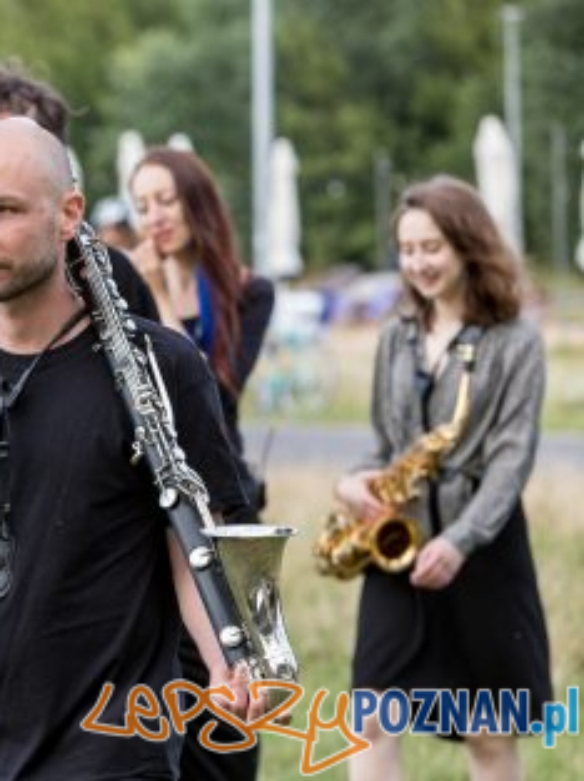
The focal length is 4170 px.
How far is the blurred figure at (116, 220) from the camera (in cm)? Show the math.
Opposite edges: (99, 199), (131, 249)
Real span ~ 24.3 cm
Span in pixels = sqrt((131 - 99)**2 + (249 - 199)**2) = 59 px
Depth = focal length * real span / span in pixels = 4170 * 24.3 / 59 = 1717.5 cm
